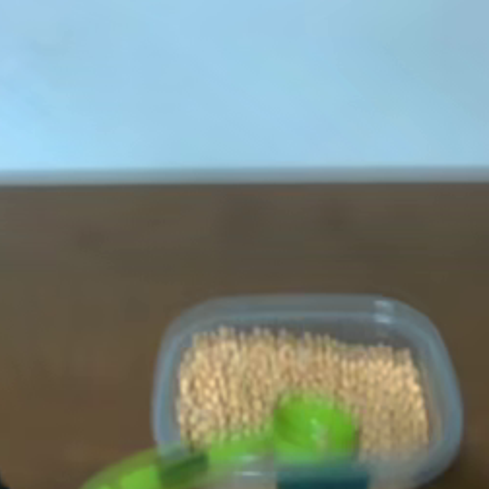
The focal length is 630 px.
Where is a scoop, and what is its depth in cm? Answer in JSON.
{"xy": [307, 437], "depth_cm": 33.3}
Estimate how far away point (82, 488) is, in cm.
37.4
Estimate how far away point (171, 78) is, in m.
0.599
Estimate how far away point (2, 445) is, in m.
0.396
